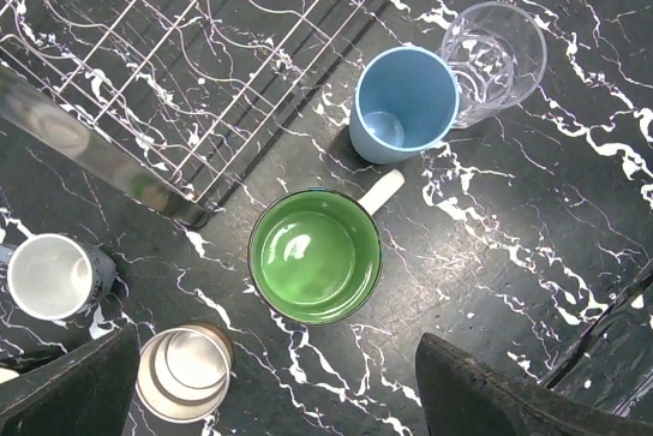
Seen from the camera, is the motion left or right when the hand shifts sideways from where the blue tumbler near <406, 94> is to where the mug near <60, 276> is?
left
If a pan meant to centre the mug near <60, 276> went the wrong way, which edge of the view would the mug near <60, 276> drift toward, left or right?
left
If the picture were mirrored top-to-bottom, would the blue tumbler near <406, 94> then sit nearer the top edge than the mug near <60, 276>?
no
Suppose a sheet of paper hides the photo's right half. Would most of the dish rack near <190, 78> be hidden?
no
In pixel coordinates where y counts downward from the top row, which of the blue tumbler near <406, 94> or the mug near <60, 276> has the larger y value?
the mug
